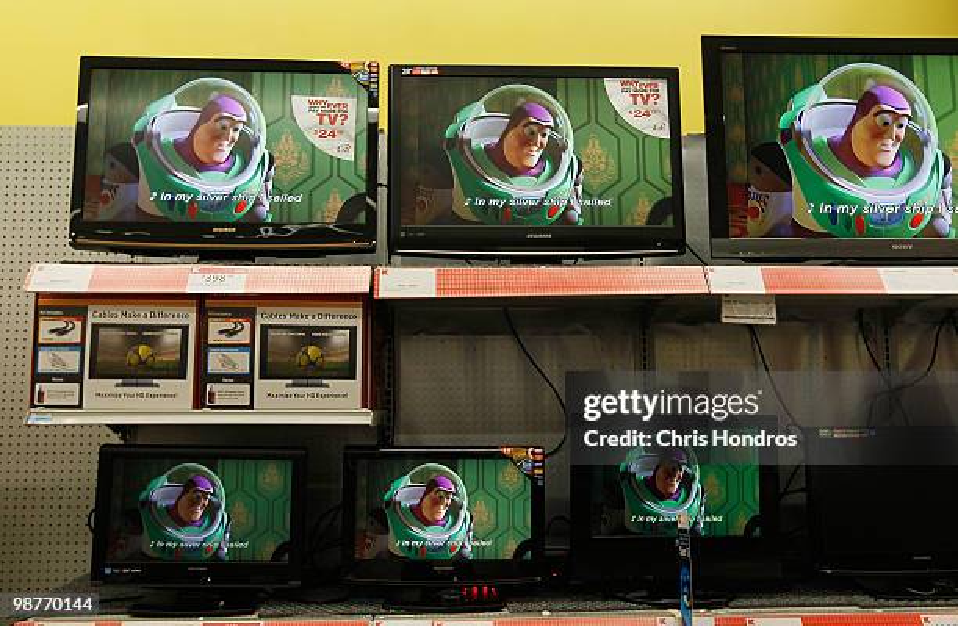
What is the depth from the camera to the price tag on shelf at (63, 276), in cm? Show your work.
Opposite edges: (26, 277), (90, 279)
Actual size across the line of sight ≈ 11.9 cm
Size in the image = √((90 - 26)² + (279 - 277)²) = 64 px
Focal length ≈ 880 px
Depth = focal length × actual size / size in the image = 880 × 11.9 / 64 = 163.6 cm
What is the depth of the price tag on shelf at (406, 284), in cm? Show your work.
Opposite edges: (376, 282), (436, 282)
Actual size across the line of sight ≈ 11.3 cm
Size in the image = 436 - 376 = 60 px
Depth = focal length × actual size / size in the image = 880 × 11.3 / 60 = 165.7 cm
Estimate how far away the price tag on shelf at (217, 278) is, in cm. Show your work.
Opposite edges: (188, 280), (246, 280)
Actual size across the line of sight ≈ 10.9 cm
Size in the image = 246 - 188 = 58 px
Depth = focal length × actual size / size in the image = 880 × 10.9 / 58 = 165.4 cm
